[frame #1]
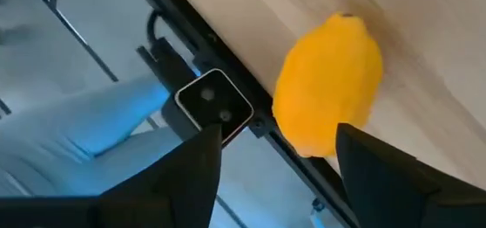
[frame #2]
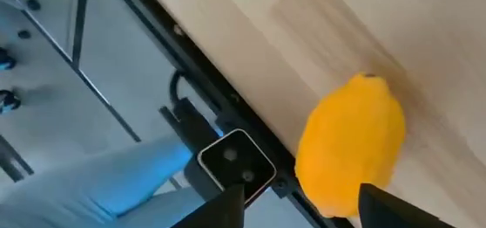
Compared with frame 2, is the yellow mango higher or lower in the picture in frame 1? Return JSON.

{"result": "higher"}

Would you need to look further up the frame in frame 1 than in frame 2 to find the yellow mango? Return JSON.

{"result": "yes"}

